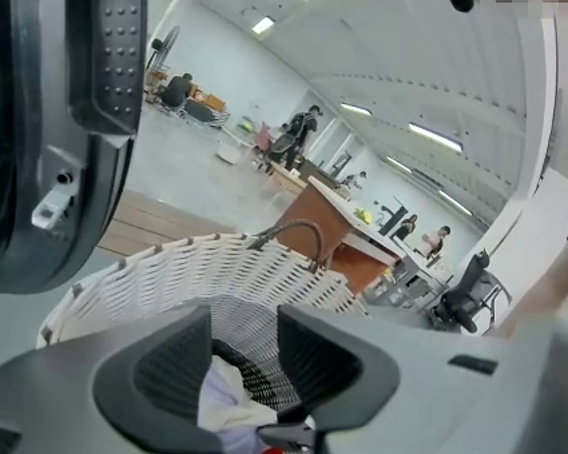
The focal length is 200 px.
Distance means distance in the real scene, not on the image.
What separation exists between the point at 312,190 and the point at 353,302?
0.725 meters

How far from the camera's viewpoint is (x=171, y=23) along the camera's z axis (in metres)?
2.686

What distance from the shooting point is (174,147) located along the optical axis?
2.186 m

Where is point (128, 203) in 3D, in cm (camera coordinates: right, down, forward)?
(-82.8, -11.3, 88.9)

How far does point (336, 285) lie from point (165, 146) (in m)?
2.494

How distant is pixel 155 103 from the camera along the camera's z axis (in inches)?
125.44

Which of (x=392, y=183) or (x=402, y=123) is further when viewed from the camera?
(x=392, y=183)

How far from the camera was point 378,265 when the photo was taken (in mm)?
1207

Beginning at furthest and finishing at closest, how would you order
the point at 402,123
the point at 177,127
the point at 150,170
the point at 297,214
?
the point at 402,123, the point at 177,127, the point at 150,170, the point at 297,214

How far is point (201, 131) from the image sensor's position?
11.982ft

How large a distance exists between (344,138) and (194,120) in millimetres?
4337

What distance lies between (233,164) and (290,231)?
253.1 centimetres

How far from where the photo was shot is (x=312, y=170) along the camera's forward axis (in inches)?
173.04

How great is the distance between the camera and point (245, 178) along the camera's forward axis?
3019 mm

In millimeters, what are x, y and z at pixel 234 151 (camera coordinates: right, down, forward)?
(-758, -1192, 2975)

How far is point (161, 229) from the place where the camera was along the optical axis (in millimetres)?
933

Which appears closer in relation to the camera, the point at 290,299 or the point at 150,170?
the point at 290,299

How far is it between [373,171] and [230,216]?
18.544 feet

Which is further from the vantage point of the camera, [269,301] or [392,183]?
[392,183]

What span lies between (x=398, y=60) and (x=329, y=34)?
130.9cm

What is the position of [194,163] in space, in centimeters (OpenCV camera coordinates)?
(-107.0, -76.6, 220.5)

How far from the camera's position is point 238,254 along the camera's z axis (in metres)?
0.288

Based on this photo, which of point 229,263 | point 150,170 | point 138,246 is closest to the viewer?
point 229,263
